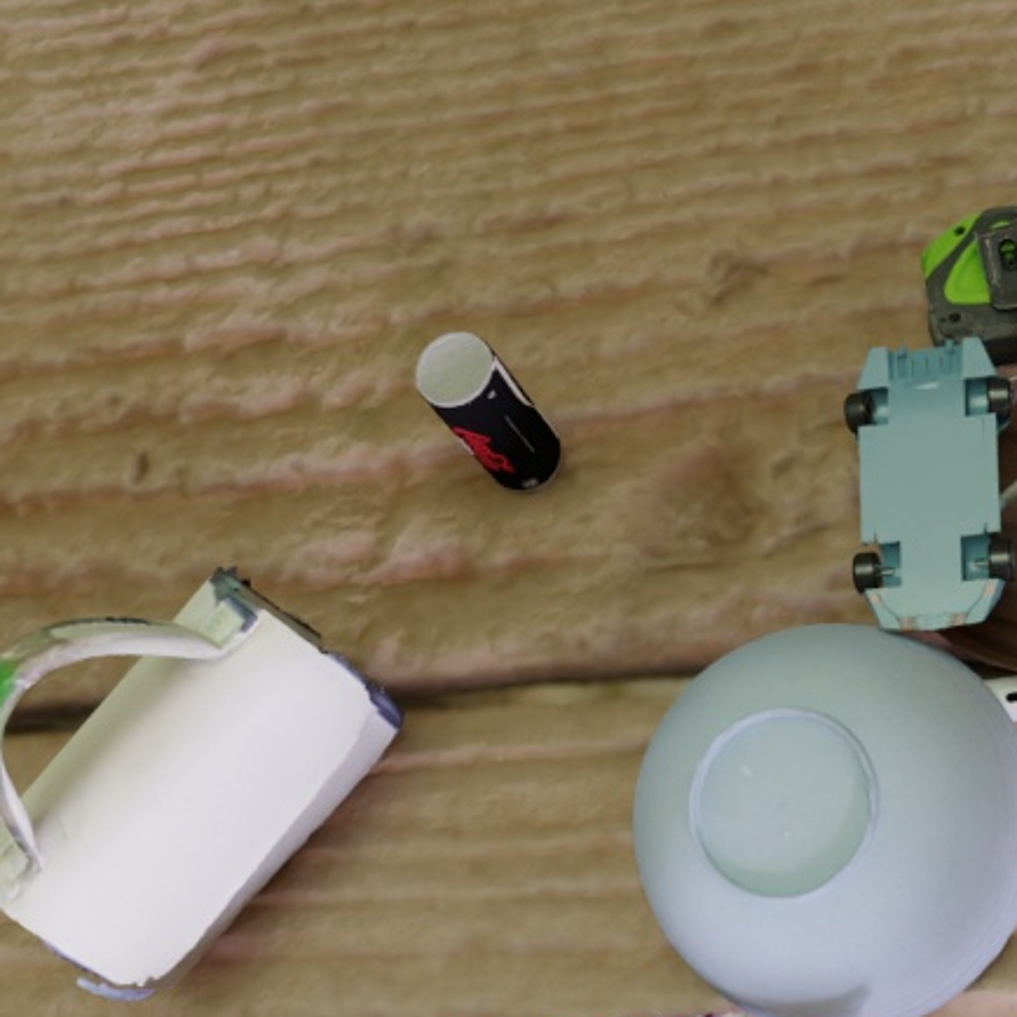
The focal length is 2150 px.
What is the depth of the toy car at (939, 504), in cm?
77.3
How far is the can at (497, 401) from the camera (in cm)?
83.0
